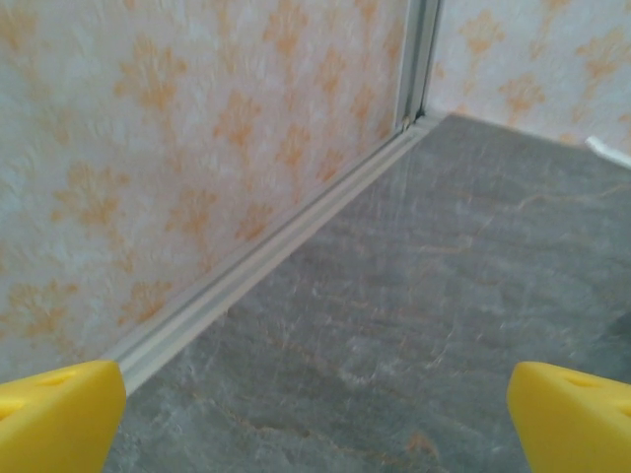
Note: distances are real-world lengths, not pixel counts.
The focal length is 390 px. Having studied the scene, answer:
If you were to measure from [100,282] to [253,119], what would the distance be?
7.77 inches

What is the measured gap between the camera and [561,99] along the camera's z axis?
483 millimetres

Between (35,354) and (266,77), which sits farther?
(266,77)

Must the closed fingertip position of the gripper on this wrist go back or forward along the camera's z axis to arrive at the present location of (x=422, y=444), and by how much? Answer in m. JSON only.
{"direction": "forward", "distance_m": 0.142}

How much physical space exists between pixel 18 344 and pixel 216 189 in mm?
196

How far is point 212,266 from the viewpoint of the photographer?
0.390 meters

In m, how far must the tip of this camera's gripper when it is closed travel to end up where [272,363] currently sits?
0.197

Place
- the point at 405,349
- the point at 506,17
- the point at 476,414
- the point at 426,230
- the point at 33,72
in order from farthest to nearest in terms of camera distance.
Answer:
the point at 506,17, the point at 426,230, the point at 405,349, the point at 476,414, the point at 33,72

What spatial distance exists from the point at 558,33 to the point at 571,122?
4.27 inches

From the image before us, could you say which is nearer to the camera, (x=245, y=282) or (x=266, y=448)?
(x=266, y=448)

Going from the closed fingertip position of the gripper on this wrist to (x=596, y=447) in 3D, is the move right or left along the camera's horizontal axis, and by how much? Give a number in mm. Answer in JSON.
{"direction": "right", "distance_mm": 49}

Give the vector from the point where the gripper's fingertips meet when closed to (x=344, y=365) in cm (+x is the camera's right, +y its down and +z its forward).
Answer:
(2.3, 5.7, 18.3)

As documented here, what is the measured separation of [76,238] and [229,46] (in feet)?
0.625

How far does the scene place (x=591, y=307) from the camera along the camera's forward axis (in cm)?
30.4

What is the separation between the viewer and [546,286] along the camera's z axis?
322mm

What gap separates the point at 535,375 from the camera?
0.276 feet

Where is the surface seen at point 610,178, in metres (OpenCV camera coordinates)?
(0.335, -0.065, 0.429)

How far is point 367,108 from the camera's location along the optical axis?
533 mm

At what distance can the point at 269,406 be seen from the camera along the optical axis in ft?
0.842

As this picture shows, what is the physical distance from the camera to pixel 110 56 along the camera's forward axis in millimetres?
246

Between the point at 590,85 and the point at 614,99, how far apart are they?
0.031m

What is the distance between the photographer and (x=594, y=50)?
43.9 centimetres

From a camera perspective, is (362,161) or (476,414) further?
(362,161)

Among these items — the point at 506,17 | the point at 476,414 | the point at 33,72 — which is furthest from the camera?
the point at 506,17

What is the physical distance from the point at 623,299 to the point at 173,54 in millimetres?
398

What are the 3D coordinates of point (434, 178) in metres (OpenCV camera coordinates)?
(0.140, -0.066, 0.438)

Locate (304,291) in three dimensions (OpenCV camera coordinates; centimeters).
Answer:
(-0.5, 4.5, 32.7)
